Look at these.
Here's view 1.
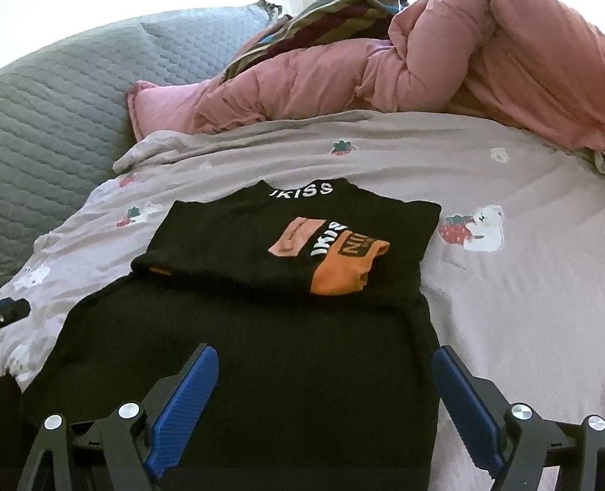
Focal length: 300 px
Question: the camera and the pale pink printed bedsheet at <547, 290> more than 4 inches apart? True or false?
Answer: True

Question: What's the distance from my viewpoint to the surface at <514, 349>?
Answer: About 7.1 inches.

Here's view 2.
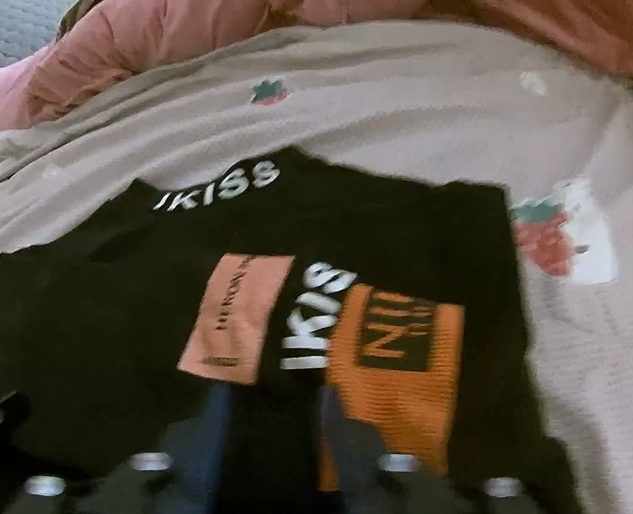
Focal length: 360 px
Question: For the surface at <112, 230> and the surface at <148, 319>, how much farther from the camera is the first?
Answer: 2.5 inches.

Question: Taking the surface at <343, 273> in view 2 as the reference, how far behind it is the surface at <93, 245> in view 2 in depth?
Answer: Around 2.7 inches deeper.

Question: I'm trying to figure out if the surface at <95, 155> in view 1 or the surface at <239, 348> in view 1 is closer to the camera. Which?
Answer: The surface at <239, 348> in view 1 sits closer.

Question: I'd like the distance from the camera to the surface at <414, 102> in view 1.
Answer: Close to 20.6 inches.

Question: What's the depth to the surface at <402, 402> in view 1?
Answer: 6.6 inches from the camera.

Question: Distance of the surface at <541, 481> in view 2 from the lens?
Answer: I'd say 3.7 inches.

